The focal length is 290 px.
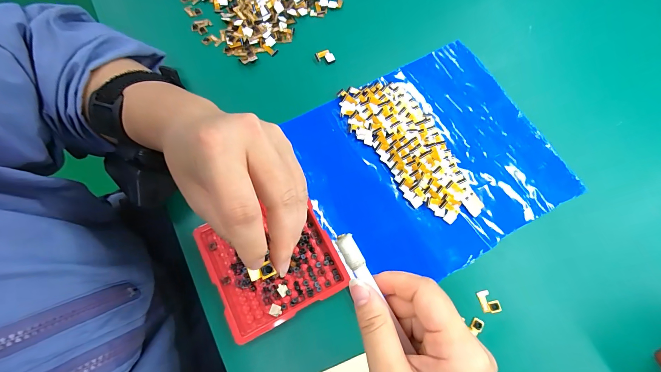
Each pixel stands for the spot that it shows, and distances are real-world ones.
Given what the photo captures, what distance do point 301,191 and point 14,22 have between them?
0.822 ft

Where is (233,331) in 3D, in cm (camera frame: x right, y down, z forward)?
(-7.4, 11.3, 22.5)

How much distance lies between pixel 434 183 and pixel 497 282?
97 mm

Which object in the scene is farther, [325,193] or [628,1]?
[628,1]

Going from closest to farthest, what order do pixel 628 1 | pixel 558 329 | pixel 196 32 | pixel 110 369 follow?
pixel 110 369 < pixel 558 329 < pixel 196 32 < pixel 628 1

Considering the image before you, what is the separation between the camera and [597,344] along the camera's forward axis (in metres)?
0.233

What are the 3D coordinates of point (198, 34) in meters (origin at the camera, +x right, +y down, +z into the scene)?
(-0.141, -0.163, 0.318)

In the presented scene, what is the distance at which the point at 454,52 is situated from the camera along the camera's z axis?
0.312 meters

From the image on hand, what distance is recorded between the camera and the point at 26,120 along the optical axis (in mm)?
219

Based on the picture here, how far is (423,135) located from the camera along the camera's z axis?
282 mm

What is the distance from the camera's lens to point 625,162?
310 millimetres

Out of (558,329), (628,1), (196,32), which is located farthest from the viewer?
(628,1)

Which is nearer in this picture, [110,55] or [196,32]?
[110,55]

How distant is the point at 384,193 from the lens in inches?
10.57

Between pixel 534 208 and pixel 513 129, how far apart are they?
0.079 m

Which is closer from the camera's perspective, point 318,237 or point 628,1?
point 318,237

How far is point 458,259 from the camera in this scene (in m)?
0.248

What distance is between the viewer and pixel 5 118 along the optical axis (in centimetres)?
20.5

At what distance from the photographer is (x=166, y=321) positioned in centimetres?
26.1

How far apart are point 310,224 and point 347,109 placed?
0.120 m

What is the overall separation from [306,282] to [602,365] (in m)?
0.245

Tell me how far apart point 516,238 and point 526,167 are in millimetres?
70

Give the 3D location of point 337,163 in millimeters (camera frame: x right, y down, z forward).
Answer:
(7, -21, 276)
